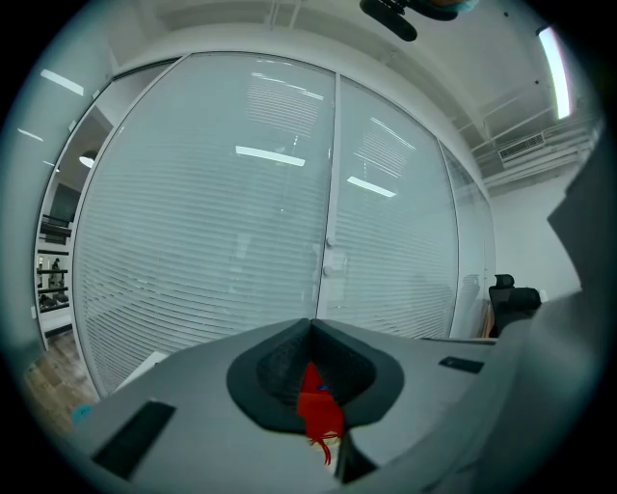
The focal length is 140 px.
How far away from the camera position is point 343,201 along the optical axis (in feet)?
1.67

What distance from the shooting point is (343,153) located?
0.53 metres

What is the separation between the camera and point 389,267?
0.55m

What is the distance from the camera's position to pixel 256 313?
0.39 metres

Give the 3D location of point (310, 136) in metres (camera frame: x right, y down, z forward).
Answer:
(0.013, -0.437, 0.501)

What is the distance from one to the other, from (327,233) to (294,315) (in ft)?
0.93

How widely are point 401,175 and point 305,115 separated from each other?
0.55 meters

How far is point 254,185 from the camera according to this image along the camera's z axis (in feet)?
1.39

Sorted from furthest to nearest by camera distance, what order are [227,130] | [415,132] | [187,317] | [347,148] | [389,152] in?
[415,132] > [389,152] > [347,148] > [227,130] > [187,317]

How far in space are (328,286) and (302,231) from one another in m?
0.20

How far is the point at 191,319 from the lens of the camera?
334 millimetres

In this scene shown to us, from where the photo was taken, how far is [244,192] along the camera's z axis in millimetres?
414

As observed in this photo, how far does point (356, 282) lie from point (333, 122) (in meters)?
0.70

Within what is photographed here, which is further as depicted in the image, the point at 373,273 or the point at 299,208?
the point at 373,273

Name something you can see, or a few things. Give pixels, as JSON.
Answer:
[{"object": "container", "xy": [318, 410]}]

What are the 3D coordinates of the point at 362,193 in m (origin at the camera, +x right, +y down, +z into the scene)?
(0.215, -0.207, 0.537)

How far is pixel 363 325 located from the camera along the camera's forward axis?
49.4 centimetres

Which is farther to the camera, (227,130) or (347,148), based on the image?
(347,148)
